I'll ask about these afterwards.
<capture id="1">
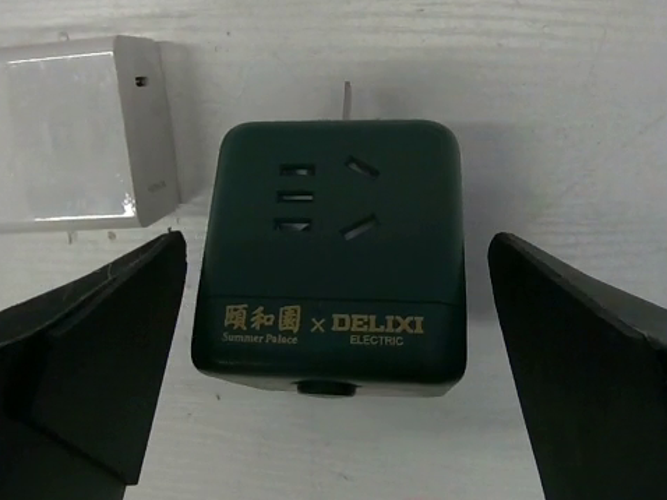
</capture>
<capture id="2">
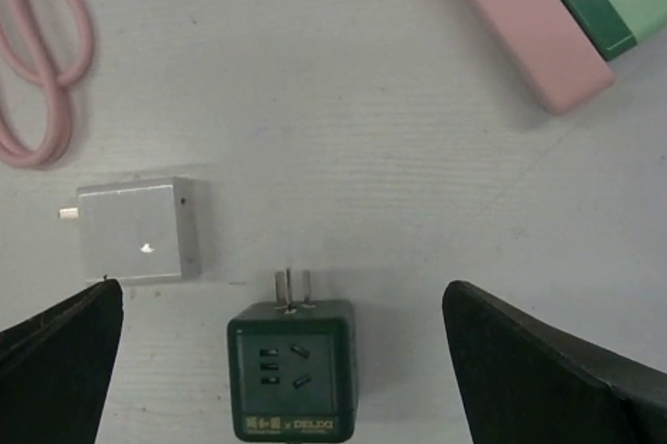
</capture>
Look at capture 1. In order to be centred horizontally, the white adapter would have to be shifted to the right.
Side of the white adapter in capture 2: left.
